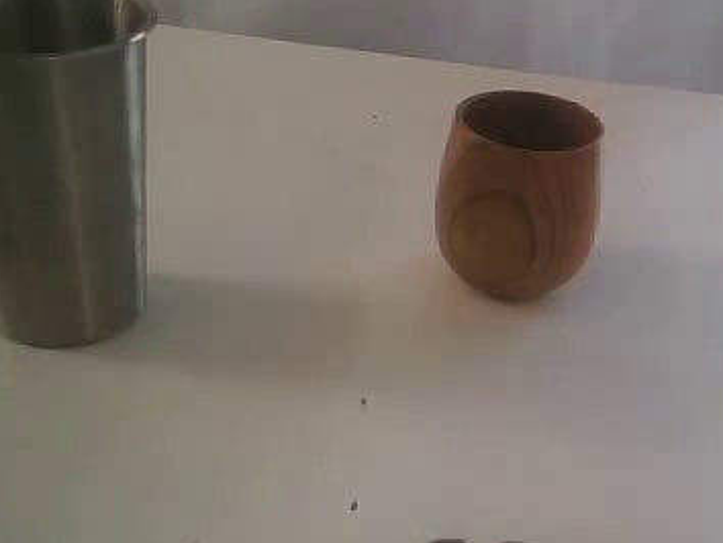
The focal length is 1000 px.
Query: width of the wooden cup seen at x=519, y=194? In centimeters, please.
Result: 7.1 centimeters
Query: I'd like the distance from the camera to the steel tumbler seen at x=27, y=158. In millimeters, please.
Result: 336 millimeters
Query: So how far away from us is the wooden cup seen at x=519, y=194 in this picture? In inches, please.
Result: 16.4 inches
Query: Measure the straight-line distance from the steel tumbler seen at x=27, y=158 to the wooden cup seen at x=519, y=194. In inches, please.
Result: 7.3 inches
